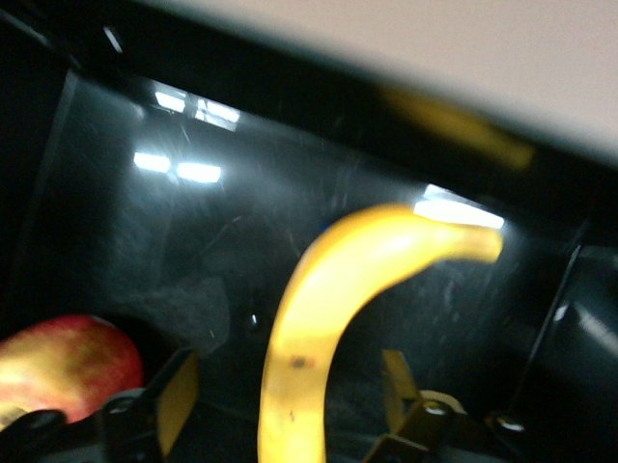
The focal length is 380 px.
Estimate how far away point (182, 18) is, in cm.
11.8
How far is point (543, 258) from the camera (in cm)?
20.2
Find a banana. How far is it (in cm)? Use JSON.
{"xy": [380, 245], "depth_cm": 15.6}
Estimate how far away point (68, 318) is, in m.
0.196
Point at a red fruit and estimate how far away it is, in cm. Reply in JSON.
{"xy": [68, 362], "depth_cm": 16.4}
